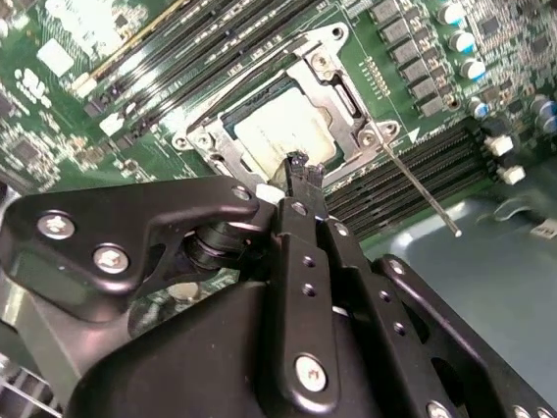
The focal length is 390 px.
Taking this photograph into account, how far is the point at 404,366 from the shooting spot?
75 millimetres

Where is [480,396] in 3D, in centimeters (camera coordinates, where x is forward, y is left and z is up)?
(8.9, -4.6, -4.3)

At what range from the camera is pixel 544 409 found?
0.290ft

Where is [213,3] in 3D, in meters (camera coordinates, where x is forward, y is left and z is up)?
(0.165, 0.028, 0.089)

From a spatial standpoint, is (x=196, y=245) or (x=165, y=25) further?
(x=165, y=25)

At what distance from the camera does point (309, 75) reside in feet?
0.583

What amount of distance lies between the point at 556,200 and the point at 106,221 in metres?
0.206

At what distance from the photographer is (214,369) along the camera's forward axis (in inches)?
2.59

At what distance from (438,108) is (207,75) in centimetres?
11.2

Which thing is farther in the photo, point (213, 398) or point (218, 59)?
point (218, 59)

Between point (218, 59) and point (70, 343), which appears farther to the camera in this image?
point (218, 59)

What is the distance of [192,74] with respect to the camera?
18.2 centimetres

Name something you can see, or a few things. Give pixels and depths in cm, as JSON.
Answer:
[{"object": "silver cpu cover", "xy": [337, 75], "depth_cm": 18.3}, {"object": "thin locking lever", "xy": [425, 191], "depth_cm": 22.2}]

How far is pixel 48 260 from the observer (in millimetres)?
65

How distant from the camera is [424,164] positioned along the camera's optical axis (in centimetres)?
21.1

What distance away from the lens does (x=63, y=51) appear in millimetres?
177

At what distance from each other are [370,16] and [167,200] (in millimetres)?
132

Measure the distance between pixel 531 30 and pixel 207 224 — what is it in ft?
0.569
